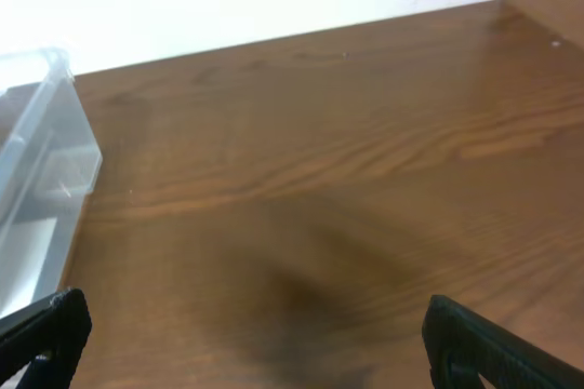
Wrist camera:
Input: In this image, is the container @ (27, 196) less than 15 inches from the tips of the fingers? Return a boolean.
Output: True
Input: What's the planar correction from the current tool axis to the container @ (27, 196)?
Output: 7.4 inches left and 2.0 inches down
